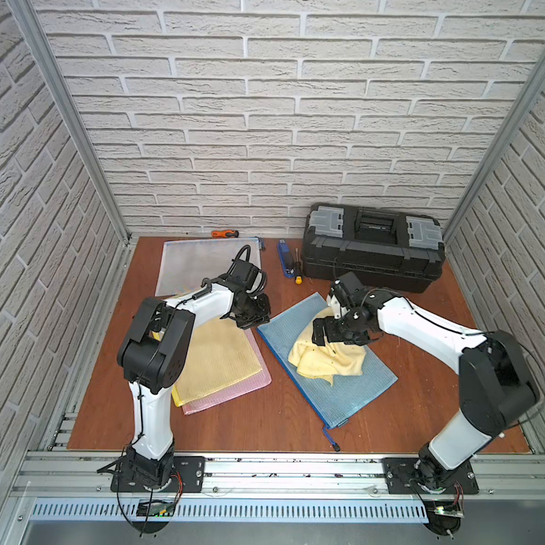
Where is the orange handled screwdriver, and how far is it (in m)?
(226, 233), 1.231 m
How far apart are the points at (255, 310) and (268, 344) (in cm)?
14.1
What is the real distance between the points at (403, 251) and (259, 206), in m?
0.50
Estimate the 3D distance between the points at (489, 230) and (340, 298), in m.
0.62
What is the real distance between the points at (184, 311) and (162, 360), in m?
0.09
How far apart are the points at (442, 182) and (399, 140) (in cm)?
23.5
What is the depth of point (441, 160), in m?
1.03
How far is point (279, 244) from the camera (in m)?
1.17
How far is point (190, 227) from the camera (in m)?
1.24
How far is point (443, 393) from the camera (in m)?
0.88
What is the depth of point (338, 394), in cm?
87.2
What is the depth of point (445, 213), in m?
1.19
